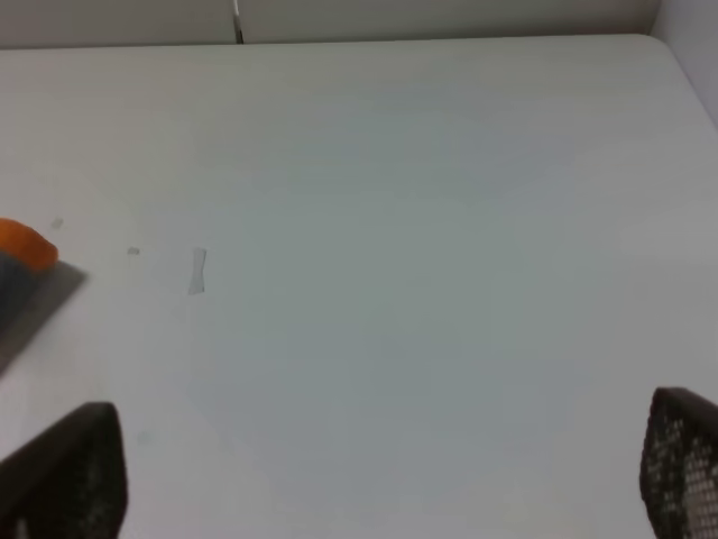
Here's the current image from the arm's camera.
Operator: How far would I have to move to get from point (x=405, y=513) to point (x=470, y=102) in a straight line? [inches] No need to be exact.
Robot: 14 in
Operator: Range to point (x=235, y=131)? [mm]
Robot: 564 mm
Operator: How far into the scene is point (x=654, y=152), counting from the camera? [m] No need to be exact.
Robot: 0.55 m
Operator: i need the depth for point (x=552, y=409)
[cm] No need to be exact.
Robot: 40 cm
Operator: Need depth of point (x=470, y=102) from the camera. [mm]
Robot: 596 mm
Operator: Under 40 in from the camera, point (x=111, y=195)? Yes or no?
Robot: yes
